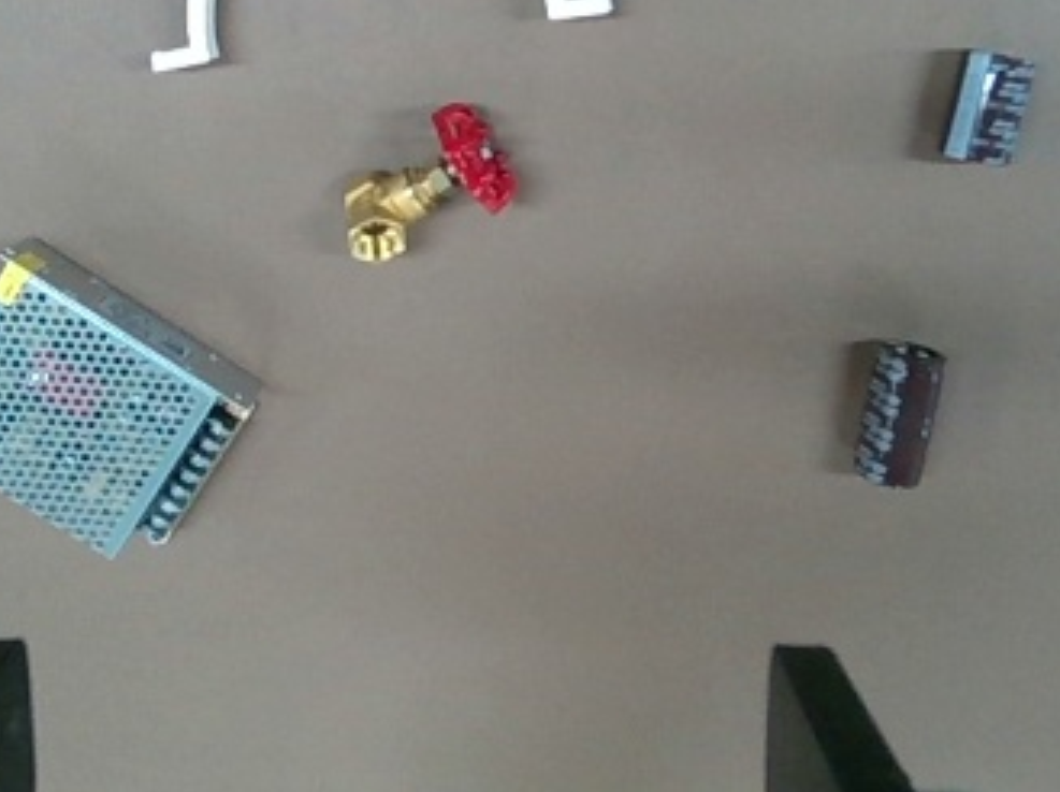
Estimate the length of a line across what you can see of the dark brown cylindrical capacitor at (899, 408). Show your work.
Actual size ~ 6.6 cm
Edge pixels: (883, 485), (914, 343)
Size in pixels = sqrt((914 - 883)**2 + (485 - 343)**2) = 145 px
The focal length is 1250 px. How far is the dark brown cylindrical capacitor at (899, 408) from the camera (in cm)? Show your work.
Distance from the camera = focal length * actual size / size in pixels = 1250 * 6.6 / 145 = 56.9 cm
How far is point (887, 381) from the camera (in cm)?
55.9
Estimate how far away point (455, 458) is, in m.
0.597
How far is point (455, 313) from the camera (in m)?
0.582
